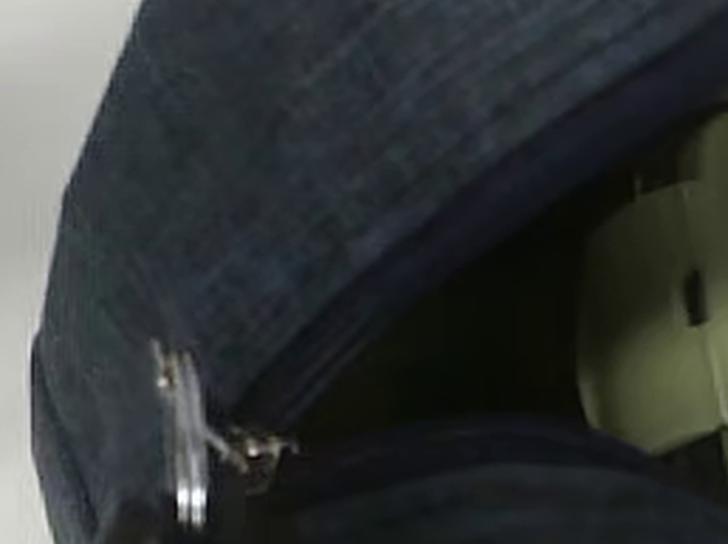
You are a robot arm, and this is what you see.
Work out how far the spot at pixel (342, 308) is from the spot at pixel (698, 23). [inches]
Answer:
1.6 in
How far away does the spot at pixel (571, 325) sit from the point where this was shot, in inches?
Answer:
9.3 in from the camera.
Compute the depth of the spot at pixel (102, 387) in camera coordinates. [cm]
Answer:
Maybe 16.3 cm.
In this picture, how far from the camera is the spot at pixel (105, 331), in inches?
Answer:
Close to 6.3 in.
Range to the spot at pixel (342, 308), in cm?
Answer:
That's 13.2 cm.
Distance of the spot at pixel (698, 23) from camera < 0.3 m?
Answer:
yes
